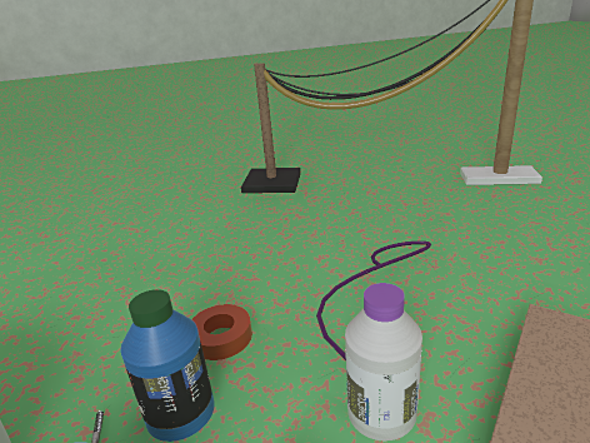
<question>If I'm looking through this camera, how far away is the bottle at (166, 368)?</question>
<answer>35.0 cm</answer>
<question>Is the spot at (125, 248) farther from the camera than the spot at (376, 290), or is it the other way around?</question>
<answer>the spot at (125, 248)</answer>
<question>Say which is more distant from the camera: the spot at (393, 294) or the spot at (568, 63).</question>
<answer>the spot at (568, 63)</answer>
<question>How far does the camera sit from the spot at (589, 366)?</question>
<answer>36.0 cm</answer>
<question>Work out how far the spot at (125, 248) is from the spot at (589, 366).</question>
<answer>58.9 cm</answer>
<question>I want the one farther from the camera, the spot at (256, 194) or the spot at (133, 317).</question>
<answer>the spot at (256, 194)</answer>
<question>For the log: distance between the bottle at (166, 368) and the spot at (376, 290)?</question>
<answer>16.9 cm</answer>
